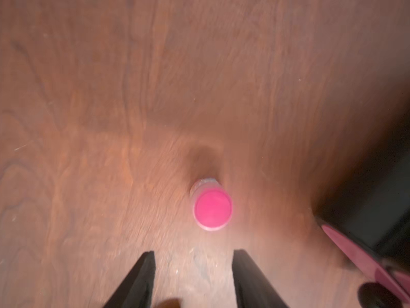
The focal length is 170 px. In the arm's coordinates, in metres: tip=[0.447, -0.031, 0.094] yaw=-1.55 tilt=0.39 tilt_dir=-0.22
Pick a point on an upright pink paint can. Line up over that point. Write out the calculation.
Upright pink paint can: pixel (212, 209)
Going straight down, the gripper lands at: (188, 204)
Error right in the image ≈ 0.017 m
Error up in the image ≈ 0.008 m (measured in the arm's xy plane; from this camera angle, the point appears below the landing spot)
Image right, in the arm's axes = (cos(yaw), sin(yaw)) = (cos(-1.55), sin(-1.55)) = (0.021, -1.000)
Image up, in the arm's axes = (-sin(yaw), cos(yaw)) = (1.000, 0.021)
Move = error right · image right + error up · image up = 0.017 · (0.021, -1.000) + 0.008 · (1.000, 0.021) = (0.008, -0.017) m
Target = tip + move = (0.447, -0.031) + (0.008, -0.017) = (0.455, -0.048) m
Length of the move = √(0.008² + (-0.017)²) = 0.019 m
Lined up before the move (within 0.02 m)? 0.019 < 0.02, so yes
